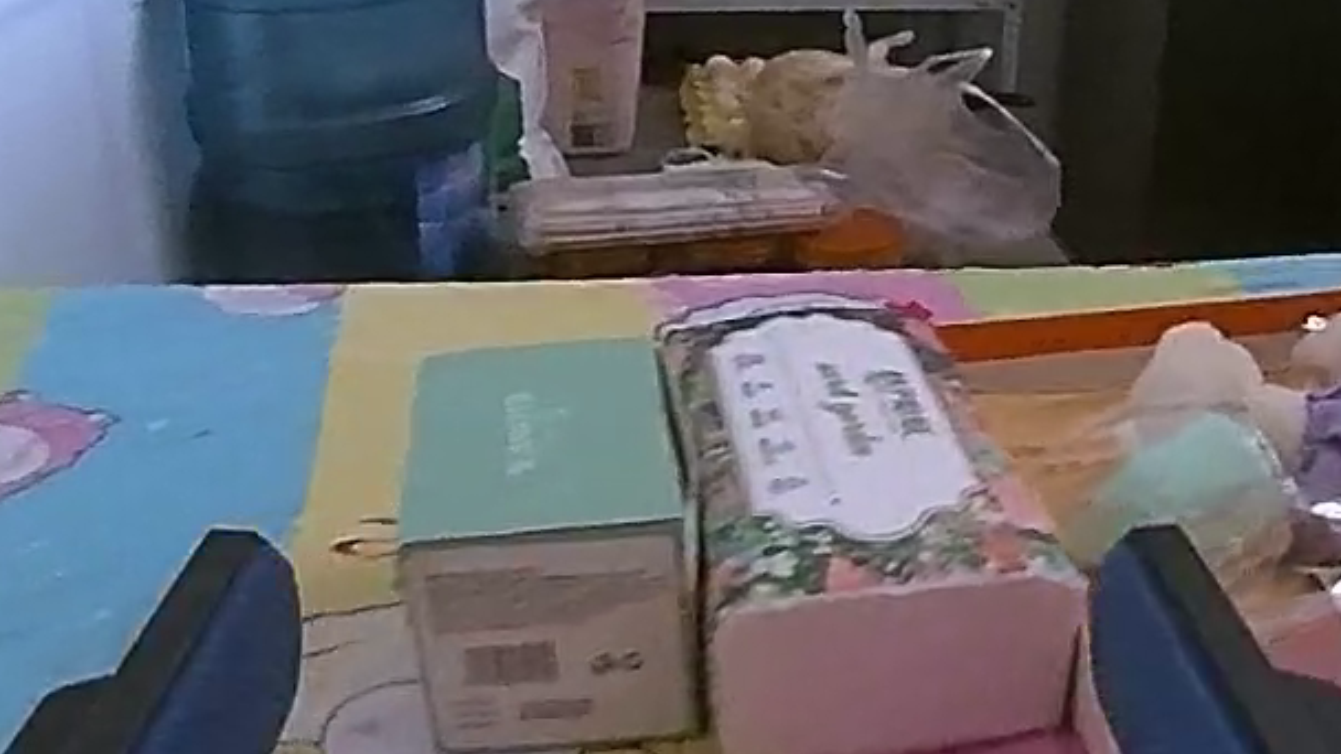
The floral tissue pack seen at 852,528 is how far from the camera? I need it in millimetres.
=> 297 mm
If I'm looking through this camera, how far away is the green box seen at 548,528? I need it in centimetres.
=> 29 cm
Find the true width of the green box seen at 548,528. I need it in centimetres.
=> 7 cm
